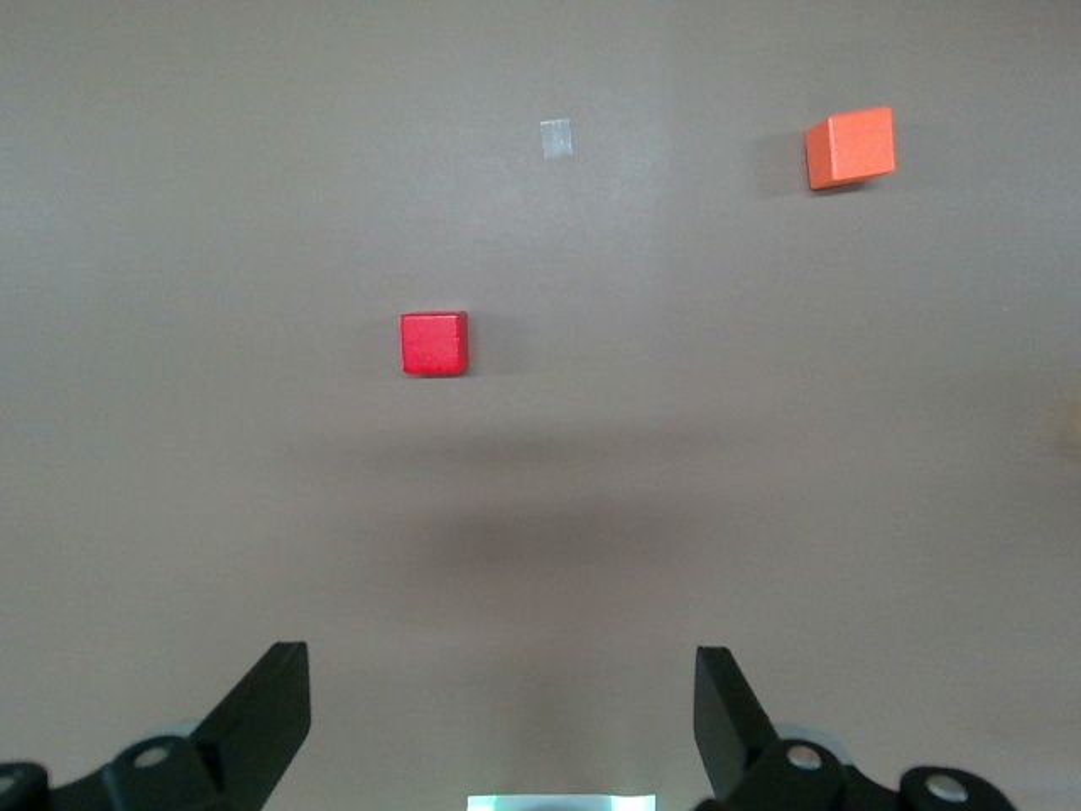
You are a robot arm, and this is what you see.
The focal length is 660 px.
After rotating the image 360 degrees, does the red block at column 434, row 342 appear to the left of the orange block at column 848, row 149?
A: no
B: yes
B: yes
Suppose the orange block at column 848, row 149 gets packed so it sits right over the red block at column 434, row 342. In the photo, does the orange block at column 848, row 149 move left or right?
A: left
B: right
A: left
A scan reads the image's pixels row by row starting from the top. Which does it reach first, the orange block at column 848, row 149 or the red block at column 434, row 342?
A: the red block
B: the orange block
B: the orange block
